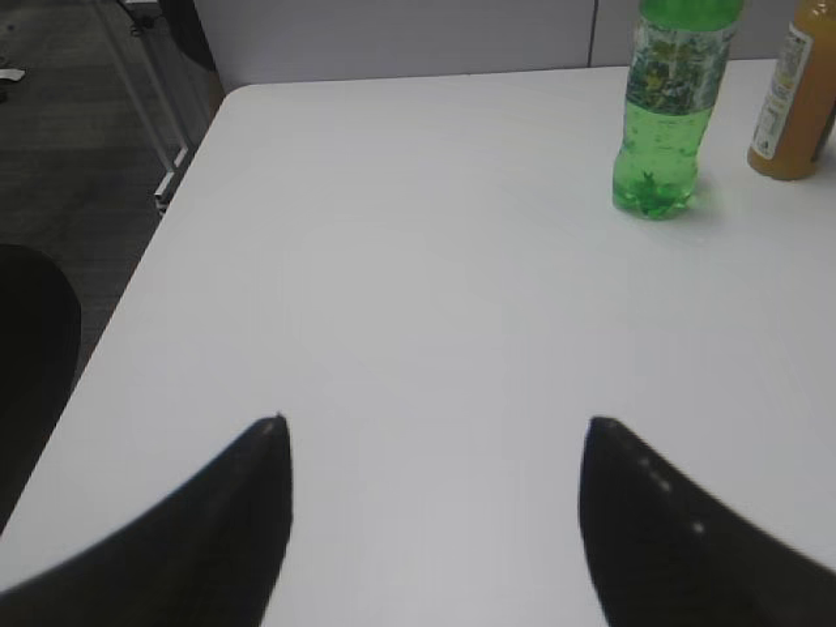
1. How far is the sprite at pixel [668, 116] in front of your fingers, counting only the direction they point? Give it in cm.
31.7 cm
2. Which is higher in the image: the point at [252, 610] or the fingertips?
the fingertips
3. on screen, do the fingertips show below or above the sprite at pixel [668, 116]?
below
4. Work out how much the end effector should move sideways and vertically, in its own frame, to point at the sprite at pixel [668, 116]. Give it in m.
right by 0.150 m, up by 0.036 m
